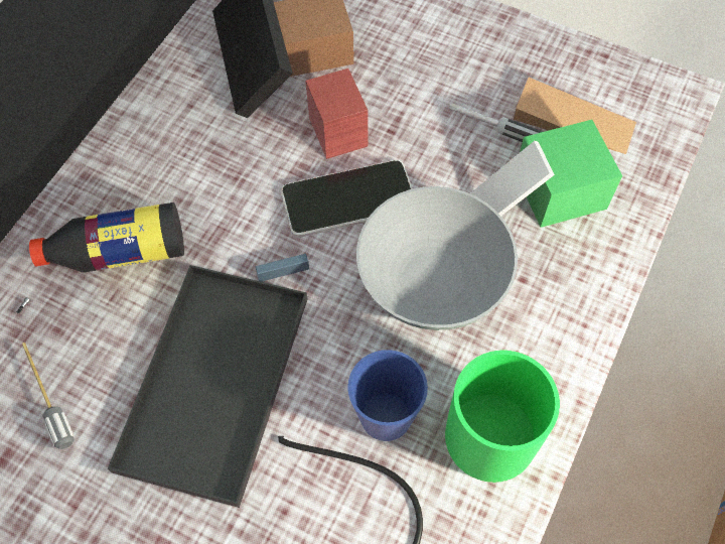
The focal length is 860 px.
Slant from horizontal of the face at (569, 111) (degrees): 9
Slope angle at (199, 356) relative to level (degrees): 0
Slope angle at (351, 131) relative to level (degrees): 90
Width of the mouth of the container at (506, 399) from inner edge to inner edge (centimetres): 8.6
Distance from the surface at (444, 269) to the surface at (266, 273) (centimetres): 19.7
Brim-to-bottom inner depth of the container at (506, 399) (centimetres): 10.9
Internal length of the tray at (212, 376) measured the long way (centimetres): 23.0
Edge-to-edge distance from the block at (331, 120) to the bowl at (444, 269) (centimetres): 11.0
